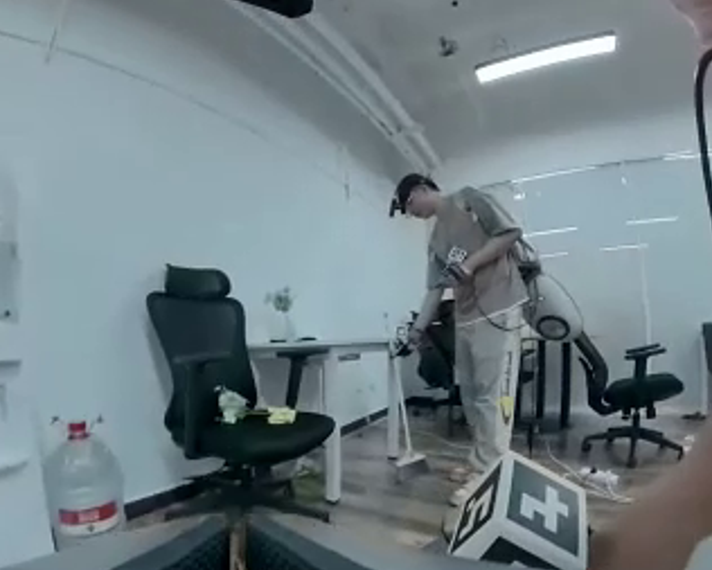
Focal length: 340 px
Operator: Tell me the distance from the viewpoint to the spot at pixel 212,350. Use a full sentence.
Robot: Relative to the camera, the spot at pixel 212,350 sits at a depth of 1.36 m.
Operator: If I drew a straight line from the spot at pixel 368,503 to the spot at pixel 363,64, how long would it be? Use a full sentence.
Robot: A string stretched from the spot at pixel 368,503 to the spot at pixel 363,64 would measure 2.86 m.
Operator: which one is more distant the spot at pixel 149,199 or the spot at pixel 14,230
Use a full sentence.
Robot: Between the spot at pixel 14,230 and the spot at pixel 149,199, the one that lies farther from the camera is the spot at pixel 149,199.
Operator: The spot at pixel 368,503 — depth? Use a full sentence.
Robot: From the lens, the spot at pixel 368,503 is about 1.41 m away.
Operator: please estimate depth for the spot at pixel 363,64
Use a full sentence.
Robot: The spot at pixel 363,64 appears at a camera distance of 2.51 m.
